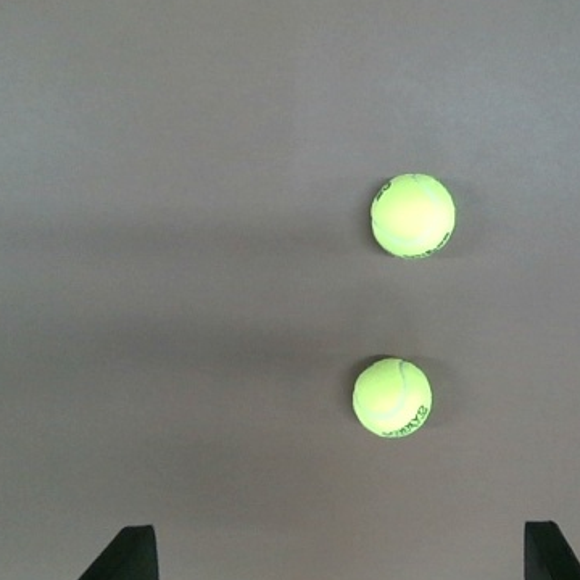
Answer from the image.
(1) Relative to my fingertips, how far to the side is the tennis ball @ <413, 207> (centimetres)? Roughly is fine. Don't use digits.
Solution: four centimetres right
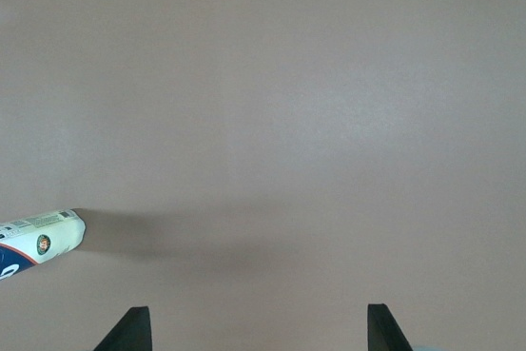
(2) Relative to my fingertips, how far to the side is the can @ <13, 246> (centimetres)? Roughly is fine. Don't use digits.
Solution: thirty-one centimetres left
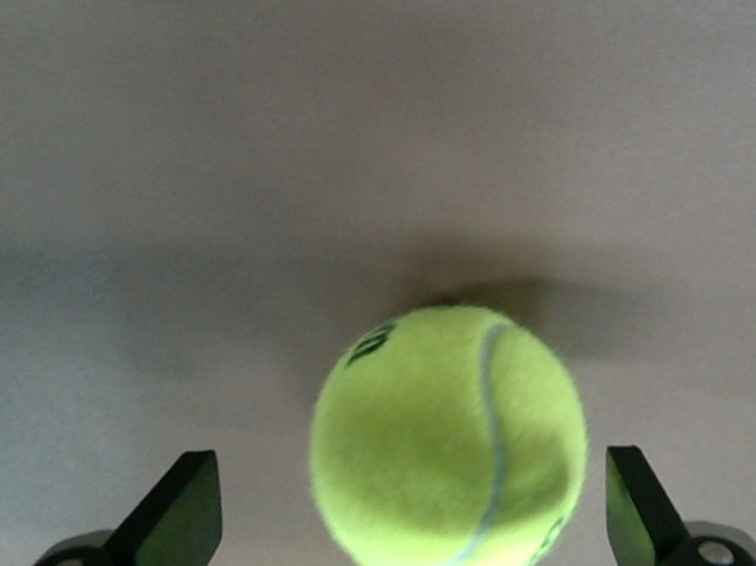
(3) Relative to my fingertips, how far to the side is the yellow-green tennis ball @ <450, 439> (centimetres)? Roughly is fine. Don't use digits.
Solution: one centimetre right
